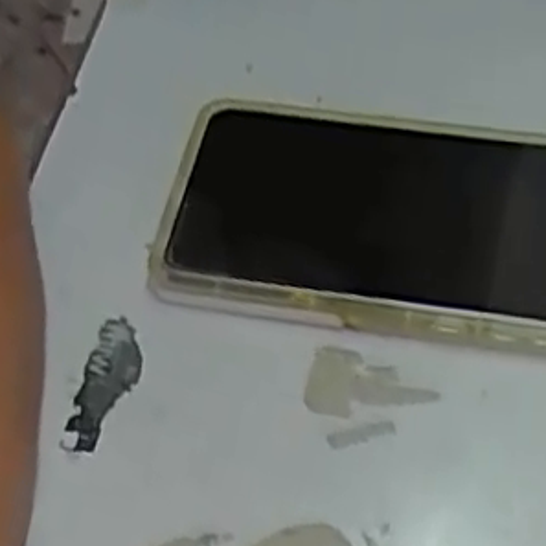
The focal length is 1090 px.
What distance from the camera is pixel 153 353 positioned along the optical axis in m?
0.330

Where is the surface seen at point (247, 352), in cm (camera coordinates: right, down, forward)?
(-0.8, 2.4, 33.1)

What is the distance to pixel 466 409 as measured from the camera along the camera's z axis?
31.4 cm

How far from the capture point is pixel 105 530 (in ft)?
0.962

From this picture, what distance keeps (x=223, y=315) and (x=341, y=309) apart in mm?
37

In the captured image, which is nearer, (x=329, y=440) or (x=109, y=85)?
(x=329, y=440)

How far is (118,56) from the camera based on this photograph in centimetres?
47.7

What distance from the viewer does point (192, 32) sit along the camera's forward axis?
1.458 feet

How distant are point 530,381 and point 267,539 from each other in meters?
0.090

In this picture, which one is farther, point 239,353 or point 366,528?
point 239,353

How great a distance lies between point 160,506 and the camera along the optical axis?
30.0cm

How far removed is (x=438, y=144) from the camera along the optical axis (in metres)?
0.370

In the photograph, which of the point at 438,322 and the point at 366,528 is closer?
the point at 366,528

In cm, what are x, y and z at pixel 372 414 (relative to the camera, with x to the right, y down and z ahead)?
(2.9, 4.1, 31.5)

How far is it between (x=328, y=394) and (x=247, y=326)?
0.034 m

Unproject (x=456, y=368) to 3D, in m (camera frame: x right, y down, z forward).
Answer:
(0.054, 0.028, 0.322)

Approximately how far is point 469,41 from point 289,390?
0.998 feet

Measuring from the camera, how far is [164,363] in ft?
1.077

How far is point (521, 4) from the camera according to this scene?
0.508m

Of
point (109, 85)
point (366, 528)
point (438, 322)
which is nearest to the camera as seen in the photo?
point (366, 528)

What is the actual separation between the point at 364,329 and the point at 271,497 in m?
0.061

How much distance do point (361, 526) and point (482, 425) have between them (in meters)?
0.047

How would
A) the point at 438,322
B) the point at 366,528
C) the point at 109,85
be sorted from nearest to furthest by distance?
the point at 366,528 < the point at 438,322 < the point at 109,85
